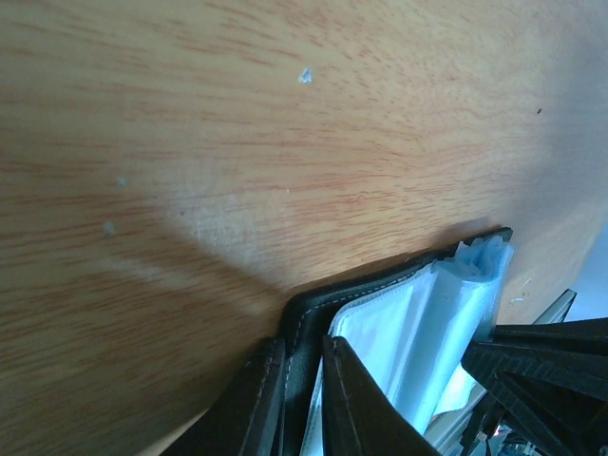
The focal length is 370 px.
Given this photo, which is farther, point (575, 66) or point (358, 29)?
point (575, 66)

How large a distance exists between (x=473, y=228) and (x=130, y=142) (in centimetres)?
15.1

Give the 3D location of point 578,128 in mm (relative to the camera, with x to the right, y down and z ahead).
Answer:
(170, -59, 226)

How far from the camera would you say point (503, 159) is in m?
0.158

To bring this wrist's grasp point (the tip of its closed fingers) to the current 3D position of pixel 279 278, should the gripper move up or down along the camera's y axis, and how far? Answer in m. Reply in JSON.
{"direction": "up", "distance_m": 0.021}

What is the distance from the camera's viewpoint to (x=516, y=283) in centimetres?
27.4

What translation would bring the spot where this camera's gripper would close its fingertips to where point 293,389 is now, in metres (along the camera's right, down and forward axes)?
(-0.003, 0.010, 0.005)

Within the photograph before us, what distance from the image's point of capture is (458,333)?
14.8 cm

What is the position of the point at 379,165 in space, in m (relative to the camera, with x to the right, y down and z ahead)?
(0.021, -0.016, 0.098)

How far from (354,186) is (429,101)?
0.034 m

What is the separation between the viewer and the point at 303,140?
0.076 m

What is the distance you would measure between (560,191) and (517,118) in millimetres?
144

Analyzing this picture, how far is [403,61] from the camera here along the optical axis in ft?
0.290

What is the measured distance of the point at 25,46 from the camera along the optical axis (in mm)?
42

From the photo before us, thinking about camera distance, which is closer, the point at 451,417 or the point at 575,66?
the point at 575,66

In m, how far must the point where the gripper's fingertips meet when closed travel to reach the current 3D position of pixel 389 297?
0.038

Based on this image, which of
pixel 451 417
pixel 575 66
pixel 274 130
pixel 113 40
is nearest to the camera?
pixel 113 40

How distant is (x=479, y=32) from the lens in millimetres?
107

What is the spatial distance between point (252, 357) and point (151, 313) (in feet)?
0.078

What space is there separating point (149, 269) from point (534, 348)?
17.3cm

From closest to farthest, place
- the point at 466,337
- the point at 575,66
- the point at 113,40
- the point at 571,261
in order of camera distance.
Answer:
1. the point at 113,40
2. the point at 466,337
3. the point at 575,66
4. the point at 571,261

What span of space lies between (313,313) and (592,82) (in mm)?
221

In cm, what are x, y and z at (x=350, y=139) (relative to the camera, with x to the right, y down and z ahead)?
(1.1, -2.0, 8.6)

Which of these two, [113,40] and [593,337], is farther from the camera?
[593,337]

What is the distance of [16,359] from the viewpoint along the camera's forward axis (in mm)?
54

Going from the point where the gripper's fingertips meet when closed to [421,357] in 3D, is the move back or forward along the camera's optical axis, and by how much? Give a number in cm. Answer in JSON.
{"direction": "forward", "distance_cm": 5.6}

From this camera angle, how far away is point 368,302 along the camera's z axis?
109mm
